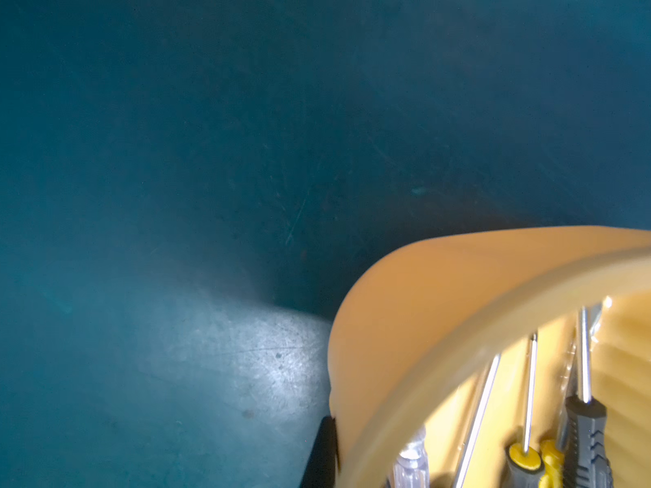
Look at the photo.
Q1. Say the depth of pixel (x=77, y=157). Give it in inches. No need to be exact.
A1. The camera is 4 inches from pixel (x=77, y=157).

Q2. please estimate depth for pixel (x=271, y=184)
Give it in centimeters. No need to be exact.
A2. 11 centimeters or so.

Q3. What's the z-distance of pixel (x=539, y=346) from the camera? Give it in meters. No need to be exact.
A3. 0.13 meters or so.

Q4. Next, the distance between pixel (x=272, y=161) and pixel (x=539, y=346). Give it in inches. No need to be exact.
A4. I'd say 6 inches.

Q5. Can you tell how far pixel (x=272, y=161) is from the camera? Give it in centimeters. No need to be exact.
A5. It's 11 centimeters away.

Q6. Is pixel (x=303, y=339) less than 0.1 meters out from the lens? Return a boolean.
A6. False

